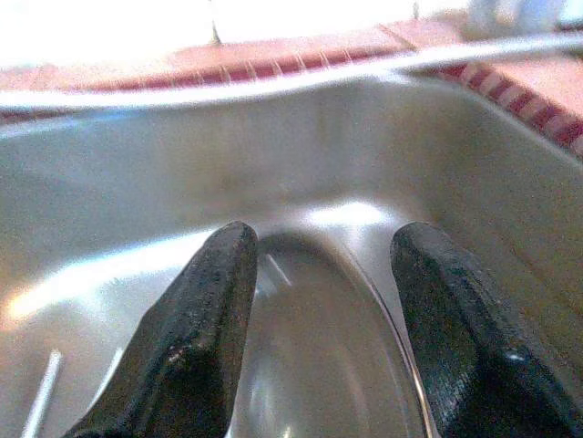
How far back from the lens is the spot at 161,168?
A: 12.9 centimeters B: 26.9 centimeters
B
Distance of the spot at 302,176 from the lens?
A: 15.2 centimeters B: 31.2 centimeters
B
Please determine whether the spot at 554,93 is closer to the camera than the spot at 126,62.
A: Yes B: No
A
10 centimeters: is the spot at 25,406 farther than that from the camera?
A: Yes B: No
A
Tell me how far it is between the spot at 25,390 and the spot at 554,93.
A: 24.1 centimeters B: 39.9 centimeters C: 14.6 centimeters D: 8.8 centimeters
B
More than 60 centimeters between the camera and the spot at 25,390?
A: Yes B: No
B
